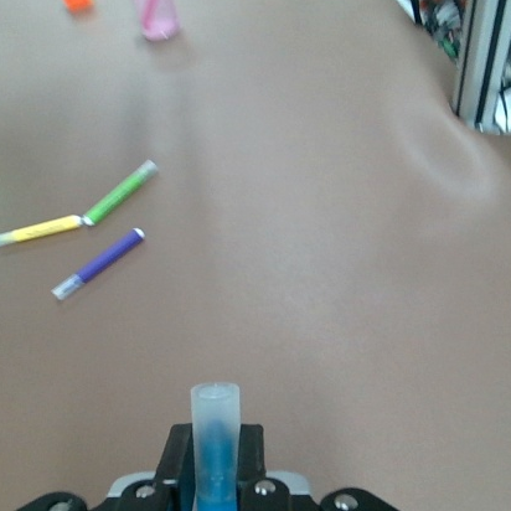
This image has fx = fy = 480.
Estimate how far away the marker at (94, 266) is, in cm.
58.9
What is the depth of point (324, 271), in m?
0.530
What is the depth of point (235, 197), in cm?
63.3
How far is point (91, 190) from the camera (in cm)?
70.6
